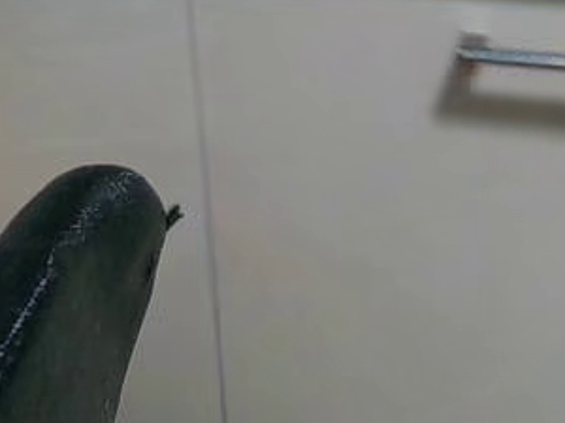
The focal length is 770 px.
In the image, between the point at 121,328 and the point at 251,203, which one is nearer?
the point at 121,328

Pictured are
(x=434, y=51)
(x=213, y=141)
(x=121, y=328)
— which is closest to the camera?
(x=121, y=328)

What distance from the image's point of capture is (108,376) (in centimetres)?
8.7

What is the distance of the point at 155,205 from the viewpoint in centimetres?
10.8

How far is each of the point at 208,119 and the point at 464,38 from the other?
188 millimetres

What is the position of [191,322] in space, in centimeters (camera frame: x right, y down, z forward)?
(-7.3, 8.8, 63.0)

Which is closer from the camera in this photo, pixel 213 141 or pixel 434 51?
pixel 434 51

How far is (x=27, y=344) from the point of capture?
0.221 ft

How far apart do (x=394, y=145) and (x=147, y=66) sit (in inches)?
7.08

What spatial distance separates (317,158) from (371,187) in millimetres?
41

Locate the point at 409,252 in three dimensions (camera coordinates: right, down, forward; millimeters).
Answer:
(87, 27, 518)

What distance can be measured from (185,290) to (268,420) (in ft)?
0.442

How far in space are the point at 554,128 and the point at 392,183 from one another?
111 mm

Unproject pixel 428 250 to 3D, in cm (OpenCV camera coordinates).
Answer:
(9.8, 2.6, 51.1)

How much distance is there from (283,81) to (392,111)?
0.245 feet

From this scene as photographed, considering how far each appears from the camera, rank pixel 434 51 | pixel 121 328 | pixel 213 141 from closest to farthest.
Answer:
1. pixel 121 328
2. pixel 434 51
3. pixel 213 141

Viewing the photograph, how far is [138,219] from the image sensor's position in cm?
10.1

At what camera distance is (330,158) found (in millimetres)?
506

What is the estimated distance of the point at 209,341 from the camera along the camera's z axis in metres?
0.632

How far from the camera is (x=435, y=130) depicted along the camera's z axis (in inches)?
18.41

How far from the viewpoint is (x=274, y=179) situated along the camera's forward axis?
0.532 m

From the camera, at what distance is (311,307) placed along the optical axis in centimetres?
57.4
